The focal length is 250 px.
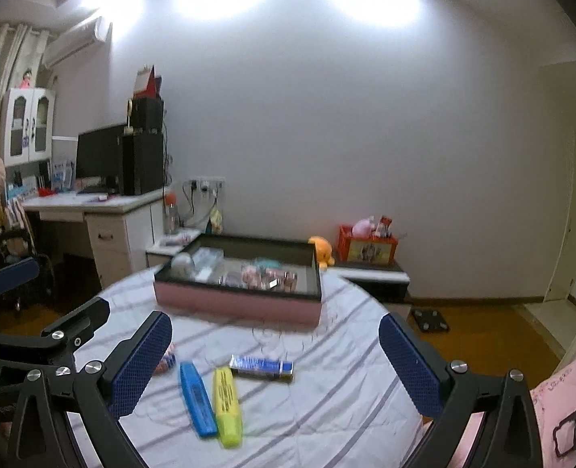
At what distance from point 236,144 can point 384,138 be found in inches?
35.24

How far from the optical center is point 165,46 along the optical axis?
1.200 meters

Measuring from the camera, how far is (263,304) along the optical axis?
14.46 inches

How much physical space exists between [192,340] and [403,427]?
299 millimetres

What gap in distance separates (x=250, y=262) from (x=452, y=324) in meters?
1.666

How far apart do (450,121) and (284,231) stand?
138.0 centimetres

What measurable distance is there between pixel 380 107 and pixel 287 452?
1601 millimetres

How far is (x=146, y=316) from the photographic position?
339 millimetres

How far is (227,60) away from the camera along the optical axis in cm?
124.6

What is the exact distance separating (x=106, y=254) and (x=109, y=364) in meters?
1.367

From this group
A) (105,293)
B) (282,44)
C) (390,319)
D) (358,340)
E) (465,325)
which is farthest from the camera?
(465,325)

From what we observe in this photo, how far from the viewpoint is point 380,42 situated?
3.811 feet

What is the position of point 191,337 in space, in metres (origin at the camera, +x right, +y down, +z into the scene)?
(-0.138, 0.148, 0.317)

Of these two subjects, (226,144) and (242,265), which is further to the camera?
(226,144)

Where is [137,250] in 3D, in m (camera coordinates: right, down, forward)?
(-0.798, 0.084, 1.147)

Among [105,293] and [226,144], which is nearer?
[105,293]

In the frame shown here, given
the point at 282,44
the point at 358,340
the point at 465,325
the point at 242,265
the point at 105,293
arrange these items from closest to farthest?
the point at 358,340 → the point at 105,293 → the point at 242,265 → the point at 282,44 → the point at 465,325

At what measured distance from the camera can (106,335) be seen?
0.892 ft

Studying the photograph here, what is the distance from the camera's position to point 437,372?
2.42 inches

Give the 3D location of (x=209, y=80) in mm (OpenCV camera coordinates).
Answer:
(-474, -970, 1288)

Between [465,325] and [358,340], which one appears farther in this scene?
[465,325]

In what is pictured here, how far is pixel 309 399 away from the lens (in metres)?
0.236

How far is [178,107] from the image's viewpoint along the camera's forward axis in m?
1.343
